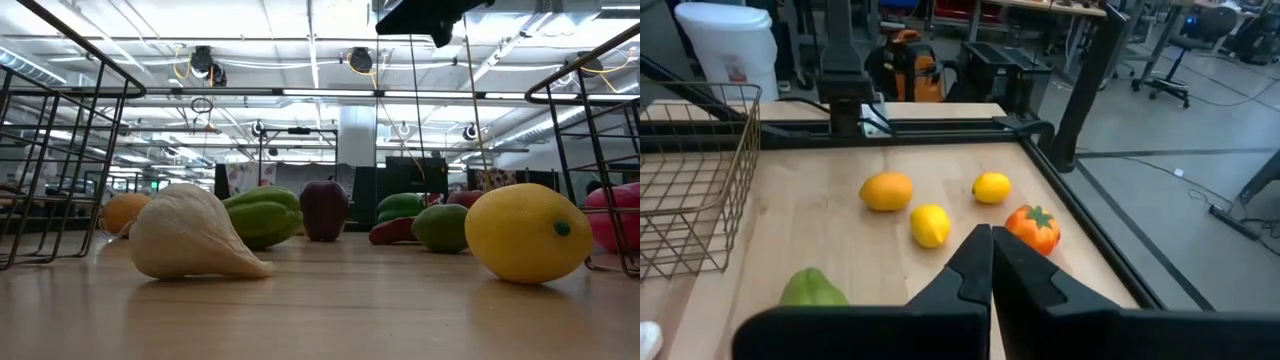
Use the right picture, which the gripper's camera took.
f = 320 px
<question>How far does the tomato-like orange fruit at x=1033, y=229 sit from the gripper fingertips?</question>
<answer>34.4 centimeters</answer>
